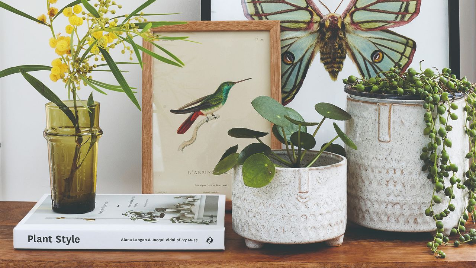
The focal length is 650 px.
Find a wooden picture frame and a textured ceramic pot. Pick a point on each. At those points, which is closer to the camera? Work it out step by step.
Wooden picture frame: pixel (203, 27), depth ~ 79.6 cm
Textured ceramic pot: pixel (397, 165), depth ~ 67.9 cm
Compare the depths: 67.9 < 79.6
Closer to the camera: textured ceramic pot
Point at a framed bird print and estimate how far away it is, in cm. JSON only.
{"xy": [203, 100], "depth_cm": 80.4}
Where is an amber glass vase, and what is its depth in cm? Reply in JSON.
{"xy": [73, 156], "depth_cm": 71.2}
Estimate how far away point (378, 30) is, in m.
0.813
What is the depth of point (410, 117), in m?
0.670
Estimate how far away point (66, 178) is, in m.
0.714
